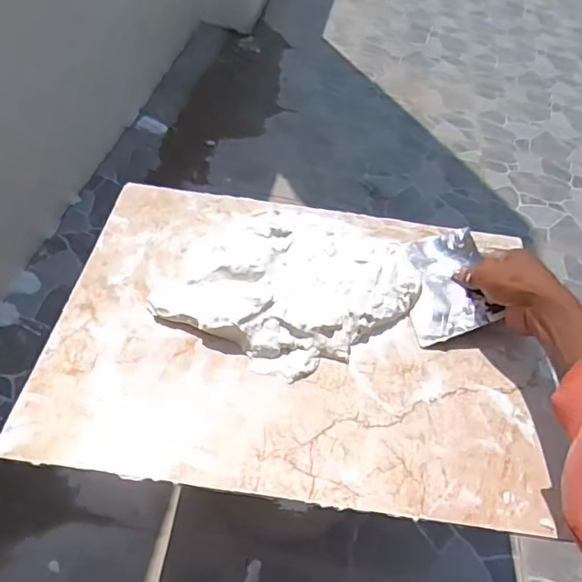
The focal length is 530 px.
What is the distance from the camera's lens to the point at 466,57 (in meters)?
1.832

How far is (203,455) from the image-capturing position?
1.477 ft

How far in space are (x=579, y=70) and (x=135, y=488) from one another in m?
1.916

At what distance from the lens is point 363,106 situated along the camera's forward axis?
1.547 m

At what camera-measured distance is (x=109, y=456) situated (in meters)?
0.440

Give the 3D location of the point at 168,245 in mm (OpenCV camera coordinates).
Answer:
(-140, -52, 607)

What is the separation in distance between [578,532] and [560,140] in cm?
146.7

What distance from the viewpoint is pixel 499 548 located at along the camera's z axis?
0.789 m

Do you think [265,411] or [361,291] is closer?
[265,411]

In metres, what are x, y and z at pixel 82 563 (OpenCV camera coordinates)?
(-0.280, 0.366, 0.711)

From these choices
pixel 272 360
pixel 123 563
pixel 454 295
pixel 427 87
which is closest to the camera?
pixel 272 360

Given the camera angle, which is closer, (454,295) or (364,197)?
(454,295)

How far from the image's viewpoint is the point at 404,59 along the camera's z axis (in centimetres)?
180.2

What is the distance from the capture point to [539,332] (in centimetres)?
46.5

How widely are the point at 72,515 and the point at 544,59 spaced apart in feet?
6.529

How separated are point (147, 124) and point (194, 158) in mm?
164

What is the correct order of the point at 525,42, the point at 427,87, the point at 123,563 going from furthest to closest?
1. the point at 525,42
2. the point at 427,87
3. the point at 123,563

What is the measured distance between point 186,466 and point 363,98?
1377 millimetres

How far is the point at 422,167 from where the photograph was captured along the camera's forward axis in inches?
54.31

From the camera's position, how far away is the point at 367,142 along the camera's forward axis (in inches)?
56.20

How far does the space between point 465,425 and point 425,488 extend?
0.076m

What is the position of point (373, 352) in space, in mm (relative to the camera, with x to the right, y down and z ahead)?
(83, 62, 535)

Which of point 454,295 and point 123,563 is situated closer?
point 454,295
